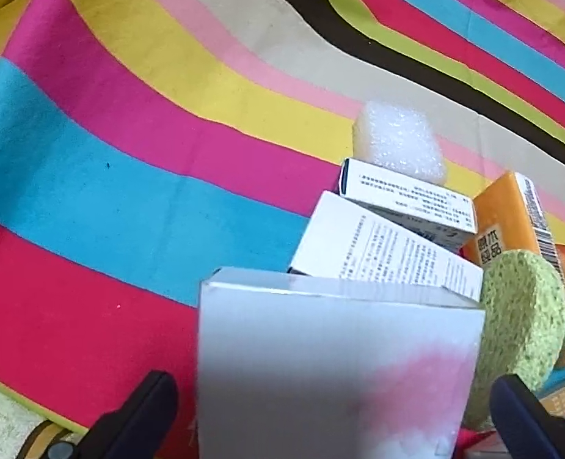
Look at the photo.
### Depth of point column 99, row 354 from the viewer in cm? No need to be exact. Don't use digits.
fourteen centimetres

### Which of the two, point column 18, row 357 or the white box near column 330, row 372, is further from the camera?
point column 18, row 357

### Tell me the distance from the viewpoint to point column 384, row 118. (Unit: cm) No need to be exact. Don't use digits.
twenty centimetres

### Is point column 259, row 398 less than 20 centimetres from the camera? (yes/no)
yes

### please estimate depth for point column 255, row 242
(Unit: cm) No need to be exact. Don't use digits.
eighteen centimetres

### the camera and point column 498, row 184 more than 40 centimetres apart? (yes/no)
no

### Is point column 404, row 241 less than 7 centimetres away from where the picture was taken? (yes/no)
no

